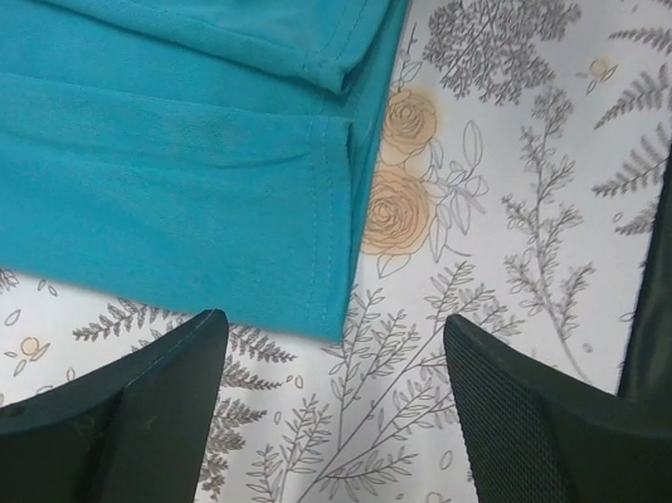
How far do you reckon the spot at 132,384 is from the spot at 44,167 (centimeters)? Leave out the unit.
15.9
So which is further, the spot at 132,384 or the spot at 44,167?
spot at 44,167
So how far away from us is the spot at 331,318 in this picture (centimeters)? Leave out the unit.
19.3
Can you measure the spot at 597,379 to the spot at 506,492 (centimeters)? Leave out the unit.
13.6
How far into the scene is the spot at 506,492, counting from the camera (centimeters)? Leave out the unit.
9.2
How far away from the viewer does the spot at 642,175 sit (centimeters)? Leave out the unit.
21.4
What is the distance between the camera and the spot at 597,379 (centimeters)? Leave out the unit.
20.3
